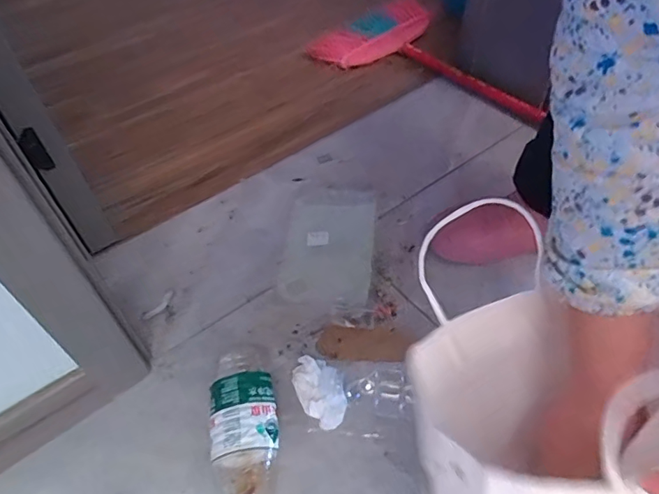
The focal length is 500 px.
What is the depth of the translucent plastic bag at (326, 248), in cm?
77.4
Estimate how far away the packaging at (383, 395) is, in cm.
60.5
